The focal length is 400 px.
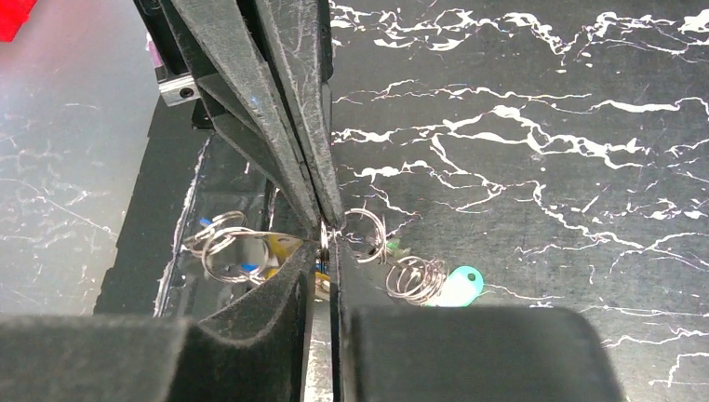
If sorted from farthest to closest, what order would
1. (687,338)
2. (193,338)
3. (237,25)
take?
(687,338), (237,25), (193,338)

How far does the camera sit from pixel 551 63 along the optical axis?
351mm

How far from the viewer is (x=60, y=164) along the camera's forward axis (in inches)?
14.33

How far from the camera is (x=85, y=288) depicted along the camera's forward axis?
1.014ft

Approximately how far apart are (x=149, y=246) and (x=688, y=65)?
0.463 m

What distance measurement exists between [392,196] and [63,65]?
1.258ft

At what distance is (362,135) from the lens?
34.1 centimetres

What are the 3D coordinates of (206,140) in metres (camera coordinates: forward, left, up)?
(0.355, 0.132, 0.053)

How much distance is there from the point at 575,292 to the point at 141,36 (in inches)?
18.46

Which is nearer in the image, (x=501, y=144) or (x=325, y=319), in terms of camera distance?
(x=325, y=319)

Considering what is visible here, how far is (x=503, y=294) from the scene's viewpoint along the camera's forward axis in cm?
27.7

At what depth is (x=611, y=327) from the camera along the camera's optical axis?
0.859 ft

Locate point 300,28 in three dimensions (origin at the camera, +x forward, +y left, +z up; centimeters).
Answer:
(12.5, 1.7, 5.4)

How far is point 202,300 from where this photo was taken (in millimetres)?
299

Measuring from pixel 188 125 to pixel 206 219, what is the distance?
0.098m

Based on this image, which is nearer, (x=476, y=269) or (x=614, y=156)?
(x=476, y=269)

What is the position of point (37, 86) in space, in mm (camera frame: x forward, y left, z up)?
(410, 334, 121)

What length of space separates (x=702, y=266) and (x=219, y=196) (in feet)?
1.154

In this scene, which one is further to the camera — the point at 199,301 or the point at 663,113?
the point at 663,113

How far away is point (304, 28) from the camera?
126mm

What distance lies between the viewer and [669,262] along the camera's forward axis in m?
0.275

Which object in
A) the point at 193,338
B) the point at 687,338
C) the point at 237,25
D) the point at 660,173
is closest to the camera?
the point at 193,338

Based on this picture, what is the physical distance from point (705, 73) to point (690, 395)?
250 millimetres
